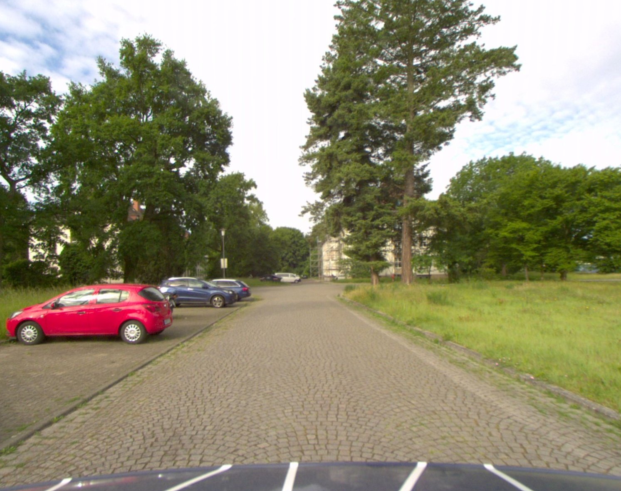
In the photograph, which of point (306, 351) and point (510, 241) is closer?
point (306, 351)

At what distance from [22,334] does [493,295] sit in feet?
64.0

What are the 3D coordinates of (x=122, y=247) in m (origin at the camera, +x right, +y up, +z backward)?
(-17.84, -0.25, -34.99)

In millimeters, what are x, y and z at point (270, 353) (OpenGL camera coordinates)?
(-869, -2295, -7862)

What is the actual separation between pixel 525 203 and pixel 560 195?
10.2 feet

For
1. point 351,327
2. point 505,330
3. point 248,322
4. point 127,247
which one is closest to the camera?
point 505,330

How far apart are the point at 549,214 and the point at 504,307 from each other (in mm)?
25875

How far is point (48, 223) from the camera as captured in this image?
2507 cm

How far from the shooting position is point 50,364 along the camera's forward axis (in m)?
7.45

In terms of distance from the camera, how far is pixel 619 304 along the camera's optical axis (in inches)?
577

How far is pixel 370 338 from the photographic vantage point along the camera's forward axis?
31.8ft

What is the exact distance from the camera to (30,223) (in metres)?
28.4

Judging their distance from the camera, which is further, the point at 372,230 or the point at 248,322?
the point at 372,230

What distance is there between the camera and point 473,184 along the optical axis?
5280 centimetres

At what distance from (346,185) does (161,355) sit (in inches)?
918

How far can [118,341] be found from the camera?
900cm

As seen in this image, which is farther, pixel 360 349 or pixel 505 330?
pixel 505 330

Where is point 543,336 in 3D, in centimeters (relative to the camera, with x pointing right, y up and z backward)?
(532, -210, -880)

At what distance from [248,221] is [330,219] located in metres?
48.0

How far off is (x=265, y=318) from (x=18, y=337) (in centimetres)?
770

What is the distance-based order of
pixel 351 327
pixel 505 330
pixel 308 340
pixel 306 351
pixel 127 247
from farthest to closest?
pixel 127 247
pixel 351 327
pixel 505 330
pixel 308 340
pixel 306 351

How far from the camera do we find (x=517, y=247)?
3614 cm

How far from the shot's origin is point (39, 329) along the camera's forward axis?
8.71 meters
